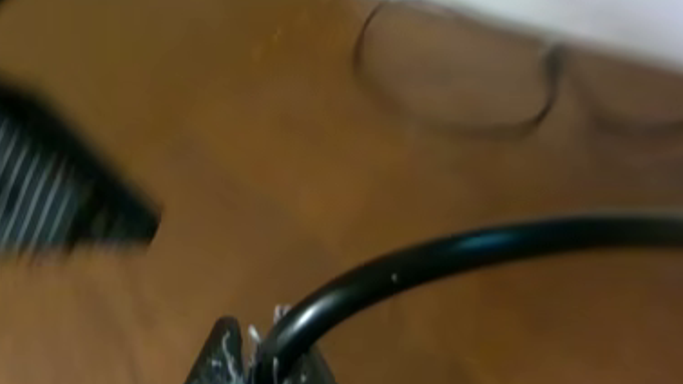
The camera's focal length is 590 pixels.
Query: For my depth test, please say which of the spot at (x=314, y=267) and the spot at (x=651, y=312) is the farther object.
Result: The spot at (x=314, y=267).
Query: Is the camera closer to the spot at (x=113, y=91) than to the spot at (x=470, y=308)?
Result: No.
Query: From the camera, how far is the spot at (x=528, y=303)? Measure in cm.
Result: About 50.7 centimeters.
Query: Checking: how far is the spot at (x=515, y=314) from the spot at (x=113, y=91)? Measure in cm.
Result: About 62.5 centimeters.
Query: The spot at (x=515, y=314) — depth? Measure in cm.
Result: About 50.5 centimeters.
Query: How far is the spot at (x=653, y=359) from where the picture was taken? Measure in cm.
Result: About 45.0 centimeters.
